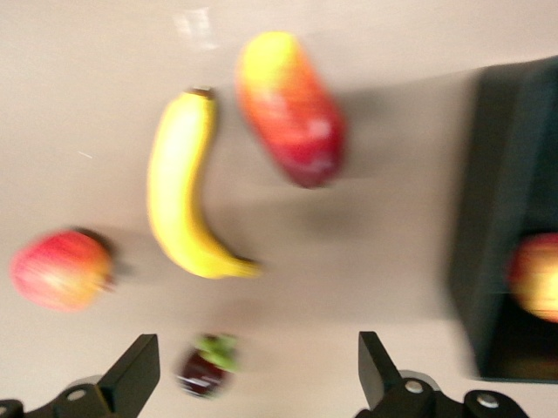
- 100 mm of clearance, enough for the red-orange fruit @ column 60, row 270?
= yes
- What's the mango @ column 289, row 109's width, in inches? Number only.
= 2.4
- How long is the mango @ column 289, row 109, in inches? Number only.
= 4.6
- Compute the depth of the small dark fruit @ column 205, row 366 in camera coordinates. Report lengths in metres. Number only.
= 0.381
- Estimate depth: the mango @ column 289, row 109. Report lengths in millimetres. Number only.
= 238
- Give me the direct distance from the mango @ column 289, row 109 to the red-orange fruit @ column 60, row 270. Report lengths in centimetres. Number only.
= 25.9
